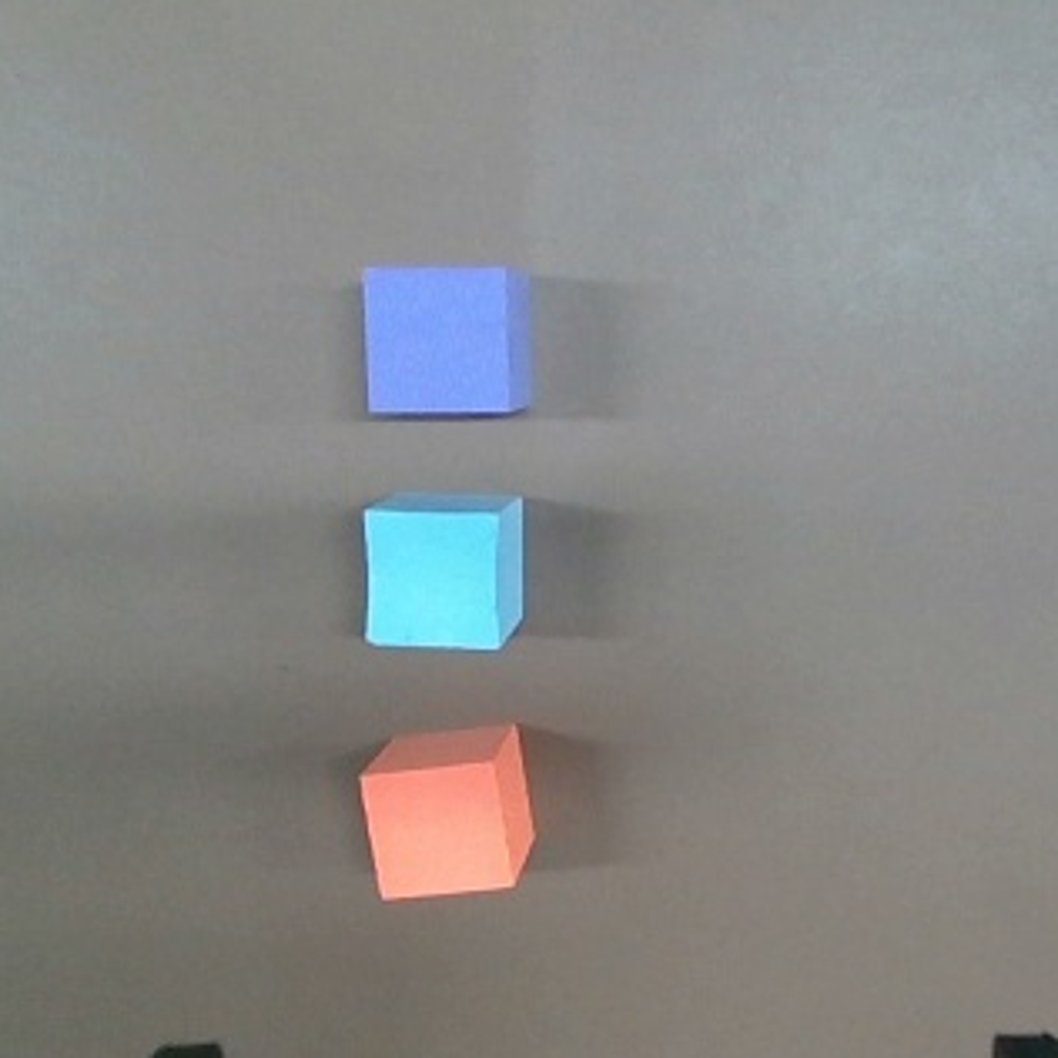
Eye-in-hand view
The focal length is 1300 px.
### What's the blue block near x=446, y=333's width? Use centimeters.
I'd estimate 6.6 centimeters.

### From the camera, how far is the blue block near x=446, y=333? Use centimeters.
53.5 centimeters.

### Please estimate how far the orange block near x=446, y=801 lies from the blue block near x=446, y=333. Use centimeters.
Around 20.7 centimeters, point to point.

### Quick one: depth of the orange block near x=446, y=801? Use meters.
Roughly 0.582 meters from the viewpoint.

